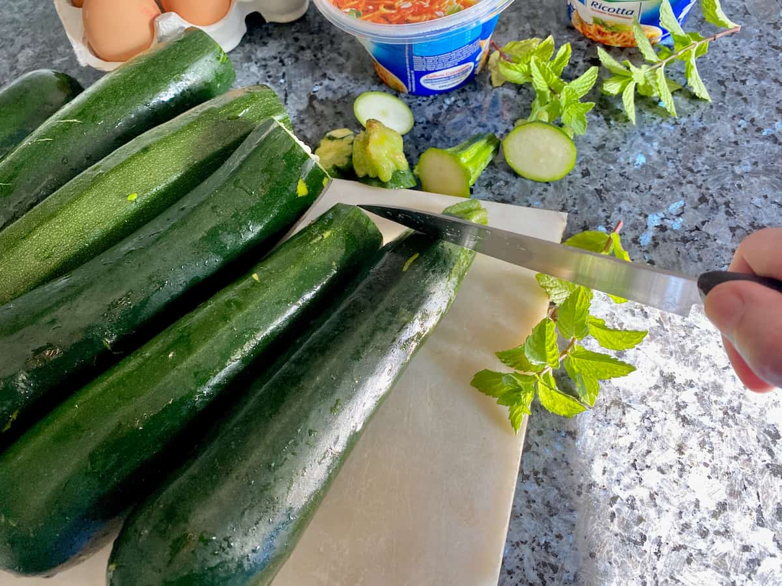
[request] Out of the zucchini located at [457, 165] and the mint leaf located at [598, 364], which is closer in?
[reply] the mint leaf
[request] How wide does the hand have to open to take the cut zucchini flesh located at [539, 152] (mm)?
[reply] 44 mm
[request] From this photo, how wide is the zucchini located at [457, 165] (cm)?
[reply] 3.0 cm
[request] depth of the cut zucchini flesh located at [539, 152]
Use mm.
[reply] 423 mm
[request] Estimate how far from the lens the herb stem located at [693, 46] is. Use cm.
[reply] 43.7 cm
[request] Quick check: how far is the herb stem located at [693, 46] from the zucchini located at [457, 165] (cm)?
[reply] 16.5 cm
